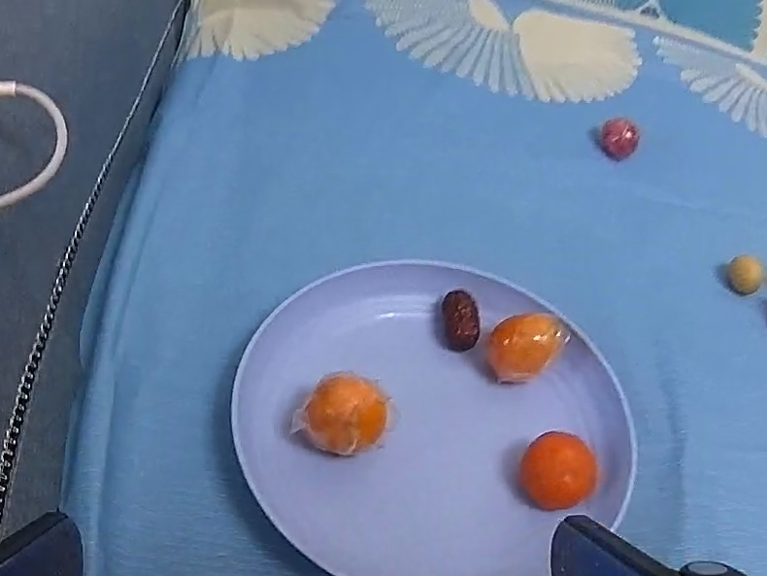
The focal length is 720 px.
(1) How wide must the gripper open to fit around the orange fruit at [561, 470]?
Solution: around 0.036 meters
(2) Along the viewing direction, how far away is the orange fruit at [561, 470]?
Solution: around 0.315 meters
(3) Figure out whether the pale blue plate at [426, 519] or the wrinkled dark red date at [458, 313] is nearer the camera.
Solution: the pale blue plate
